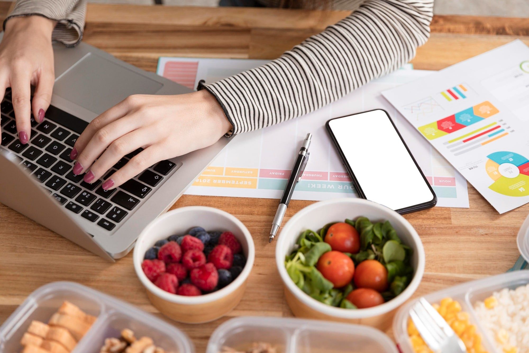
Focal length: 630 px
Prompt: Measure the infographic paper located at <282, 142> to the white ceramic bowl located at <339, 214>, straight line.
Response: 16.0 cm

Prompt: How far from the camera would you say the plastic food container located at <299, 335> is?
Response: 53.5 cm

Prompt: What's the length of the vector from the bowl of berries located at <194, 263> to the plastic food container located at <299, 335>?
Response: 11.3 cm

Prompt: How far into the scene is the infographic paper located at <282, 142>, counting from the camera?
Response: 73.7 cm

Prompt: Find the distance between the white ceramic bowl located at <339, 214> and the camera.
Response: 60.5 cm

